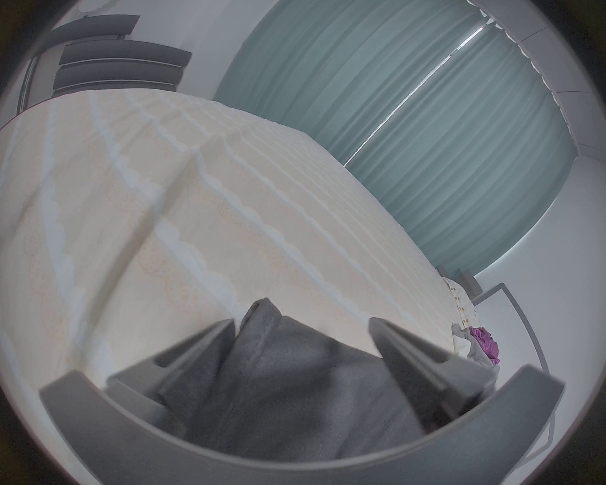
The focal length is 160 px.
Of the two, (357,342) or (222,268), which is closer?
(222,268)

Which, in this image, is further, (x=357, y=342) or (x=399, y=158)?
(x=399, y=158)

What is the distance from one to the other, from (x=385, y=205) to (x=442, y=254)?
0.779 metres

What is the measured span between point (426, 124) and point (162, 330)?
1.594m

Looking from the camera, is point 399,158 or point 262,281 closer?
point 262,281

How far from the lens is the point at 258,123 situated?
0.434m

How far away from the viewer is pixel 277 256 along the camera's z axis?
0.147 meters

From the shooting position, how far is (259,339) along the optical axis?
86mm

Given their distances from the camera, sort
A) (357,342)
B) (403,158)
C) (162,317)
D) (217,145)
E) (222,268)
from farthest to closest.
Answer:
(403,158) → (217,145) → (357,342) → (222,268) → (162,317)

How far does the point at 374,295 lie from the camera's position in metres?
0.212

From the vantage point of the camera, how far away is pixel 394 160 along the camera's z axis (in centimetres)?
110.6

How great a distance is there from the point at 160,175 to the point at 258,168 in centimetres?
14.4

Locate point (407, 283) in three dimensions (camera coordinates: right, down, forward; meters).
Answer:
(0.252, 0.098, 0.344)

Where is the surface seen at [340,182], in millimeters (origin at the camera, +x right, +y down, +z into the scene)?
(129, -206, 534)

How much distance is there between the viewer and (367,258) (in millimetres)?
275

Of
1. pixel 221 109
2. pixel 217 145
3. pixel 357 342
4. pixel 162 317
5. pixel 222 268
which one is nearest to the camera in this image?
pixel 162 317

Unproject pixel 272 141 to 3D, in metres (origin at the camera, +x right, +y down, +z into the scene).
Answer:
(-0.077, -0.254, 0.372)

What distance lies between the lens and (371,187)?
1275 millimetres

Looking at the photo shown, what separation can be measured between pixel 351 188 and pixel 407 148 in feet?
3.026

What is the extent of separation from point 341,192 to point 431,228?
4.250ft

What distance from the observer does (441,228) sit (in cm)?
118.0

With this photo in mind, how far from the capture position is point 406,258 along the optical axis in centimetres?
48.6

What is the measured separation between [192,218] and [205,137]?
16.9cm
